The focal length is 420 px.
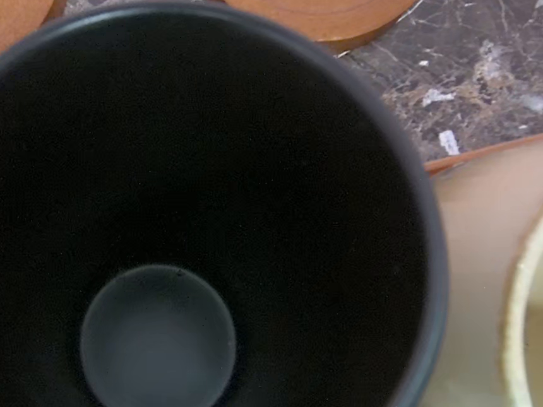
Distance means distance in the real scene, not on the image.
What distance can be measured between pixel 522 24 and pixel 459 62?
0.032 m

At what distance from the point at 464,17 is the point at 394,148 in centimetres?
17.4

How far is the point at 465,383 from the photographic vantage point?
0.102 metres

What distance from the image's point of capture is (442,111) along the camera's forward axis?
0.704 feet

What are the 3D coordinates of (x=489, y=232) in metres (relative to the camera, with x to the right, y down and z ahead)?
(0.045, 0.007, 0.110)

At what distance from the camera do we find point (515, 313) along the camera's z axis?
9.8 centimetres

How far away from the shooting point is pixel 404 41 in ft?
0.711

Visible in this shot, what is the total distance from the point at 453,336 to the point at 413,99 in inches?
5.03

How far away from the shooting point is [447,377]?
0.347ft

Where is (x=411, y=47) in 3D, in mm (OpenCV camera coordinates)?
(56, -61, 217)

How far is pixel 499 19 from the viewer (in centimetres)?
22.9

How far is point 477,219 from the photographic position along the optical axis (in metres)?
0.115

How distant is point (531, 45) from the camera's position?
9.08 inches

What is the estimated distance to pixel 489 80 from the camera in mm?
223

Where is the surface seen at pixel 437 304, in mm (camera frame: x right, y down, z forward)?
(22, 14, 68)
